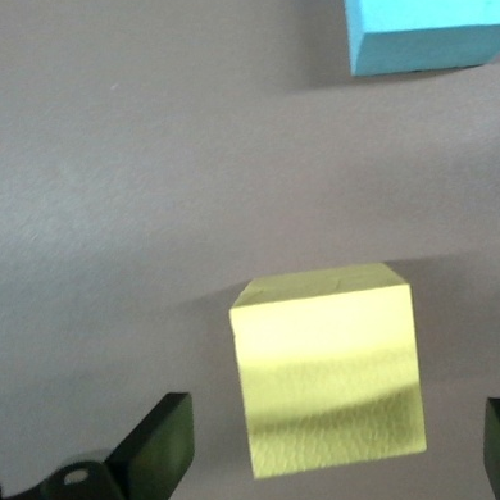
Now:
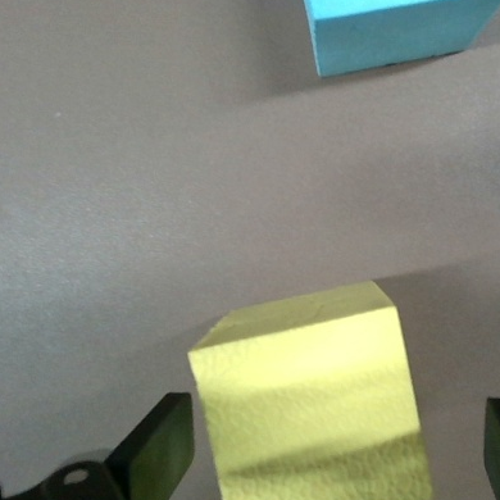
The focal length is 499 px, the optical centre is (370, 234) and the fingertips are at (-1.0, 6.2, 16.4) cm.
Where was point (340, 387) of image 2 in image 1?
[355, 349]
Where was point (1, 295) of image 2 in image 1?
[48, 246]
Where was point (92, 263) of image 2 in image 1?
[133, 224]
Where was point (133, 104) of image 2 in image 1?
[183, 83]
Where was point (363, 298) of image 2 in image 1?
[377, 276]
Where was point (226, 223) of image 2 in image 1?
[257, 199]
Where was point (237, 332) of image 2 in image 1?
[267, 296]
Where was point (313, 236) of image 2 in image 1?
[333, 218]
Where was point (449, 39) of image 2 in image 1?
[472, 55]
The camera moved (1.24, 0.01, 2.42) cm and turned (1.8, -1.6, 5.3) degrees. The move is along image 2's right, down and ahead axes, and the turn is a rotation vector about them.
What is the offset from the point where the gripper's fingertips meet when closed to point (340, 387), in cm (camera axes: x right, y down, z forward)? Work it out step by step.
Match in image 1: (355, 349)
Lens distortion: small
Corrected for the turn = (355, 349) rotated by (-1.8, 1.6, -5.3) degrees = (380, 366)
Shift in x = 380 - 340 = 40 px
Pixels from centre = 380 - 370 = 10 px
Depth = (focal length · move right - pixels from centre · move ahead) / shift = (499 · 1.24 - 10 · 2.42) / 40 = (618.76 - 24.2) / 40 = 594.56 / 40 = 14.9 cm
Right of the camera = (x - centre x) · depth / focal length = (340 - 370) · 14.9 / 499 = -0.9 cm
Down from the camera = (y - centre y) · depth / focal length = (387 - 234) · 14.9 / 499 = 4.6 cm
Offset = (right, down, depth) - fingertips = (-0.9, 4.6, 14.9) - (-1.0, 6.2, 16.4) = (0.1, -1.6, -1.5) cm
Between the fingers? maybe
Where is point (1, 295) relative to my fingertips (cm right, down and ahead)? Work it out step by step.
Match in image 1: (48, 246)
Lens distortion: small
Corrected for the turn = (48, 246) rotated by (-1.8, 1.6, -5.3) degrees = (70, 290)
Shift in x = 70 - 1 = 69 px
Pixels from centre = 70 - 370 = -300 px
Depth = (focal length · move right - pixels from centre · move ahead) / shift = (499 · 1.24 - (-300) · 2.42) / 69 = (618.76 - (-726)) / 69 = 1344.76 / 69 = 19.5 cm
Right of the camera ≈ -14.6 cm
Down from the camera ≈ 2.4 cm
Offset = (right, down, depth) - fingertips = (-14.6, 2.4, 19.5) - (-1.0, 6.2, 16.4) = (-13.6, -3.8, 3.1) cm
Between the fingers? no
